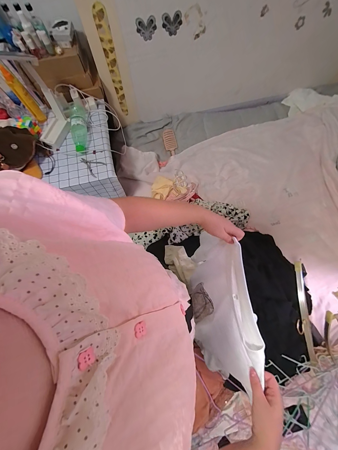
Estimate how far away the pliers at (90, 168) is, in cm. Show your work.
Edge pixels: (80, 159), (106, 165)
Actual size across the line of sight ≈ 10.9 cm
Apparent size = √((106 − 80)² + (165 − 159)²) = 27 px
Focal length ≈ 190 px
Distance = focal length × actual size ÷ apparent size = 190 × 10.9 ÷ 27 = 76.7 cm
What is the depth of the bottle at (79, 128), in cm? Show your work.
Edge pixels: (78, 103), (79, 152)
Actual size across the line of sight ≈ 20.9 cm
Apparent size = √((79 − 78)² + (152 − 103)²) = 49 px
Distance = focal length × actual size ÷ apparent size = 190 × 20.9 ÷ 49 = 81.0 cm
